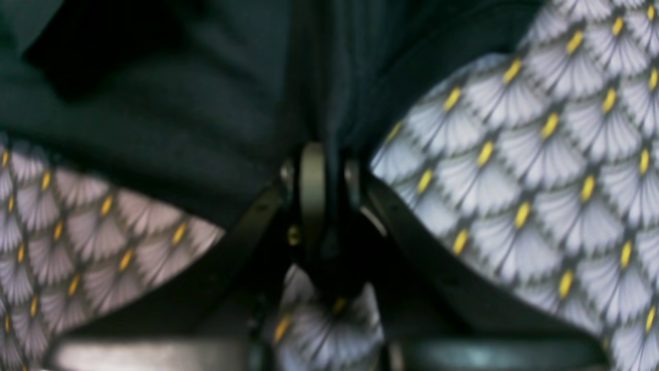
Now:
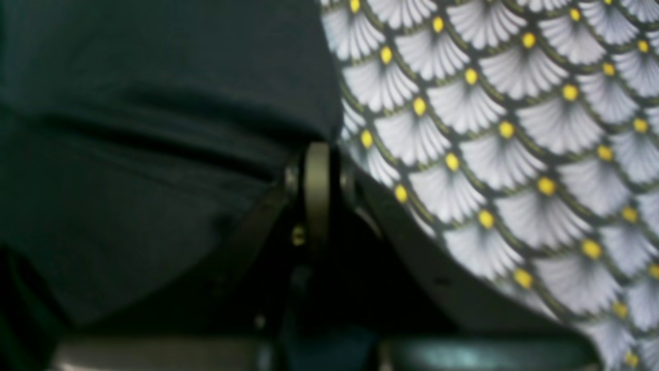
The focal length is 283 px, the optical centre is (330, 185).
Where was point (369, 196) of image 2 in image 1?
on the gripper
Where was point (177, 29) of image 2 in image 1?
out of view
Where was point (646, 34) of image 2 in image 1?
out of view
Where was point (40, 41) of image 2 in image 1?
out of view
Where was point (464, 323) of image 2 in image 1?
on the gripper
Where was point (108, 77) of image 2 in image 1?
out of view
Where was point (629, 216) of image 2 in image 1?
out of view
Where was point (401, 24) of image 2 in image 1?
out of view
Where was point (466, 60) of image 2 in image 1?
out of view
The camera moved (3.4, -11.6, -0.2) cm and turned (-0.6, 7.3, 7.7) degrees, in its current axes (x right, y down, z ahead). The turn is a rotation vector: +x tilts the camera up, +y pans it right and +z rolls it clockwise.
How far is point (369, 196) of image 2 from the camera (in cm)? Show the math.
In image 1: it moves with the camera, so can't triangulate
Depth by eye ≈ 8.5 cm
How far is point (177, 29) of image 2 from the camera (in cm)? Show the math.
In image 1: out of view, so can't triangulate
Depth by eye ≈ 12.7 cm
